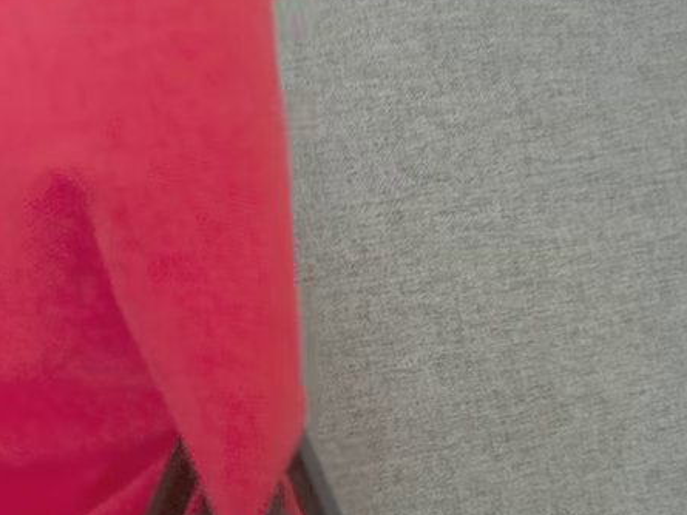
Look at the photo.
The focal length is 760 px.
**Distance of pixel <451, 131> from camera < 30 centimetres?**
yes

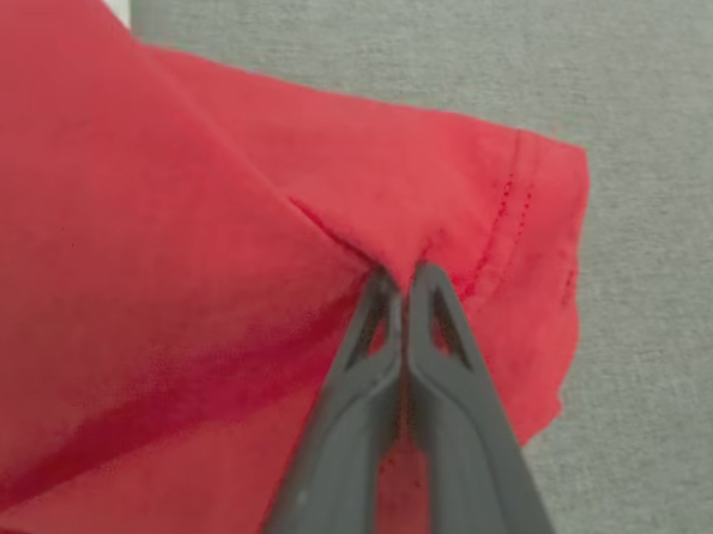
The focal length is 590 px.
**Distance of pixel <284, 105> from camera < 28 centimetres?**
yes

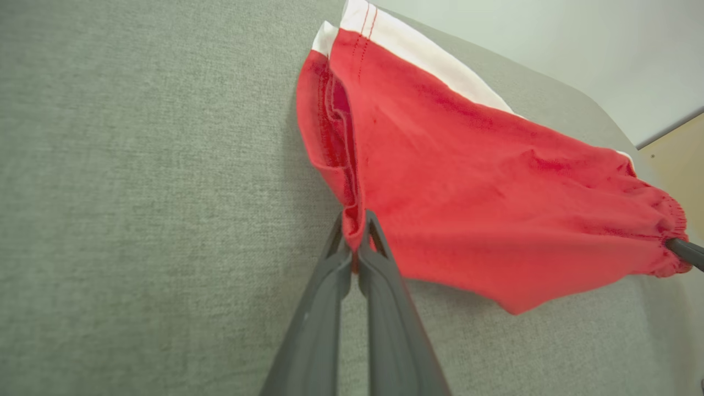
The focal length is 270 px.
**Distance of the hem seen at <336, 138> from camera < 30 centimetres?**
yes

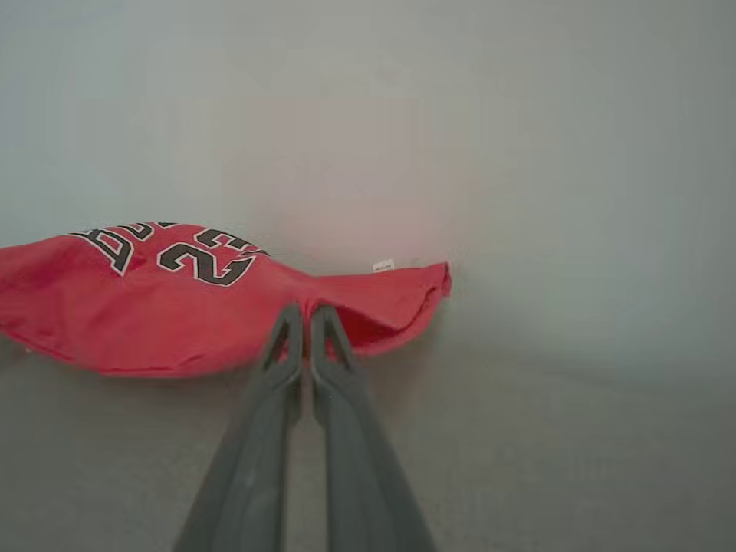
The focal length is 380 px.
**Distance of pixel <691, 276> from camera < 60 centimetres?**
yes

